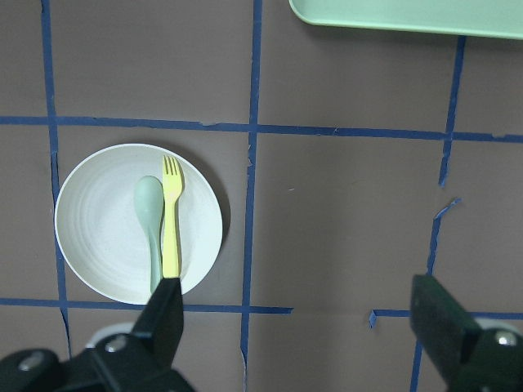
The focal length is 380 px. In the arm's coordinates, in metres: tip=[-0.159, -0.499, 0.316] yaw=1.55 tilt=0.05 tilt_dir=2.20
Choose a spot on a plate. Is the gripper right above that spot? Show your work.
Plate: at (102, 241)
Where the gripper would land: (272, 181)
Gap right in the image ≈ -0.215 m
Gap up in the image ≈ -0.071 m
Image right, in the arm's axes = (cos(yaw), sin(yaw)) = (cos(1.55), sin(1.55)) = (0.021, 1.000)
Image up, in the arm's axes = (-sin(yaw), cos(yaw)) = (-1.000, 0.021)
Move = gap right × image right + gap up × image up = -0.215 × (0.021, 1.000) + (-0.071) × (-1.000, 0.021) = (0.066, -0.216) m
Goal = tip + move = (-0.159, -0.499) + (0.066, -0.216) = (-0.093, -0.715) m
Distance to move = √(0.066² + (-0.216)²) = 0.226 m
Lined up (within 0.02 m)? 0.226 ≥ 0.02, so no
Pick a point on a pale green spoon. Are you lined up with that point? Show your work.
Pale green spoon: at (148, 189)
Where the gripper would land: (272, 181)
Gap right in the image ≈ -0.150 m
Gap up in the image ≈ -0.005 m
Image right, in the arm's axes = (cos(yaw), sin(yaw)) = (cos(1.55), sin(1.55)) = (0.021, 1.000)
Image up, in the arm's axes = (-sin(yaw), cos(yaw)) = (-1.000, 0.021)
Move = gap right × image right + gap up × image up = -0.150 × (0.021, 1.000) + (-0.005) × (-1.000, 0.021) = (0.002, -0.150) m
Goal = tip + move = (-0.159, -0.499) + (0.002, -0.150) = (-0.157, -0.649) m
Distance to move = √(0.002² + (-0.150)²) = 0.150 m
Lined up (within 0.02 m)? 0.150 ≥ 0.02, so no
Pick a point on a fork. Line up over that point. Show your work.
Fork: at (173, 181)
Where the gripper would land: (272, 181)
Gap right in the image ≈ -0.119 m
Gap up in the image ≈ 0.004 m
Image right, in the arm's axes = (cos(yaw), sin(yaw)) = (cos(1.55), sin(1.55)) = (0.021, 1.000)
Image up, in the arm's axes = (-sin(yaw), cos(yaw)) = (-1.000, 0.021)
Move = gap right × image right + gap up × image up = -0.119 × (0.021, 1.000) + 0.004 × (-1.000, 0.021) = (-0.006, -0.119) m
Goal = tip + move = (-0.159, -0.499) + (-0.006, -0.119) = (-0.165, -0.618) m
Distance to move = √((-0.006)² + (-0.119)²) = 0.119 m
Lined up before moving (within 0.02 m)? 0.119 ≥ 0.02, so no
